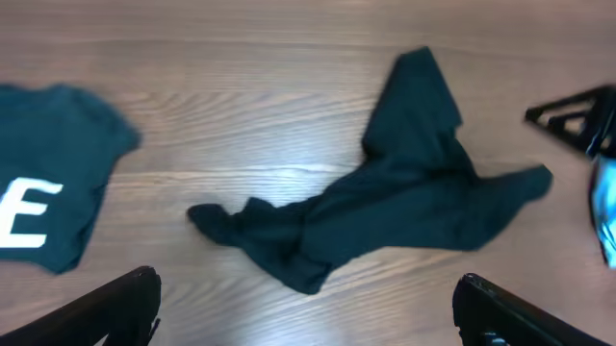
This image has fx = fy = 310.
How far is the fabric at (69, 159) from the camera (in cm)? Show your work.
Physical size ≈ 24.1 cm
Endpoints: (69, 86), (69, 268)
Apparent size = 268 − 86 = 182 px
Distance from the camera = focal length × physical size / apparent size = 310 × 24.1 / 182 = 41.0 cm
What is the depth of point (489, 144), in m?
0.583
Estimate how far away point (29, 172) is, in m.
0.384
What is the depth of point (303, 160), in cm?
50.3
